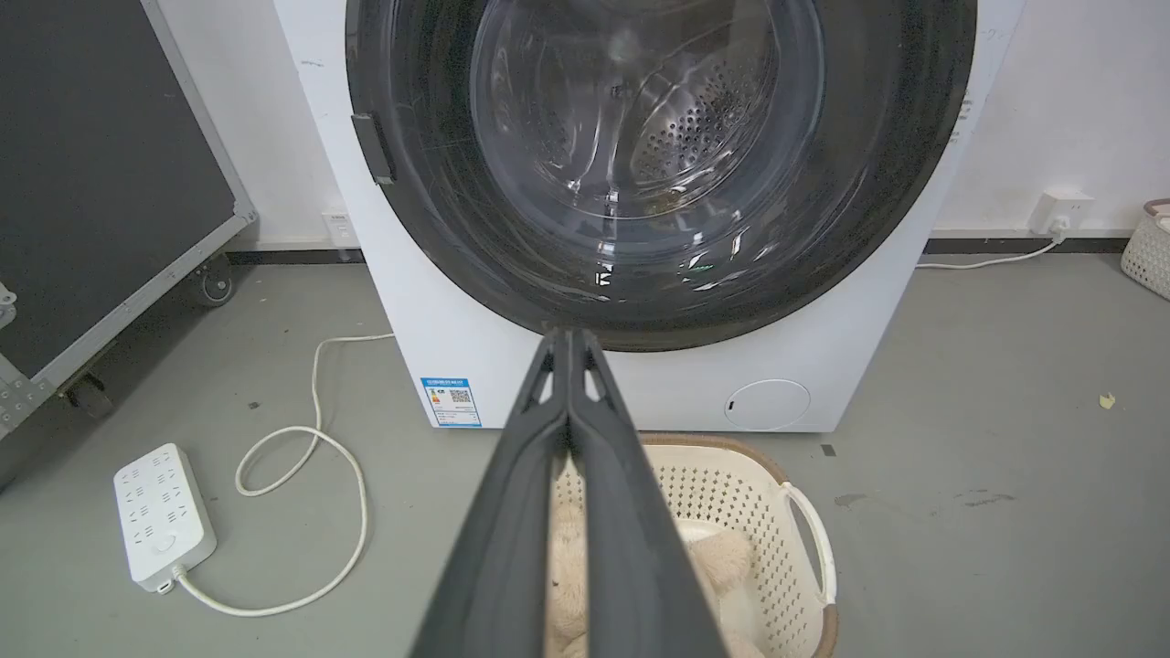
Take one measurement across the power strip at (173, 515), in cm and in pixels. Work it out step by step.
Physical size ≈ 11.2 cm
Edge pixels: (122, 533), (203, 505)
Size in the image = √((203 - 122)² + (533 - 505)²) = 86 px
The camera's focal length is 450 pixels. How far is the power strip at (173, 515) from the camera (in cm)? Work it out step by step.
Distance = focal length × physical size / size in the image = 450 × 11.2 / 86 = 58.6 cm
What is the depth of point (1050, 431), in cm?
64.5
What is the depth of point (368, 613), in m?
0.517
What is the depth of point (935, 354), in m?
0.790
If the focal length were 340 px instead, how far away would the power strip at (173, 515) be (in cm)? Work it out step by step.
Distance = focal length × physical size / size in the image = 340 × 11.2 / 86 = 44.3 cm
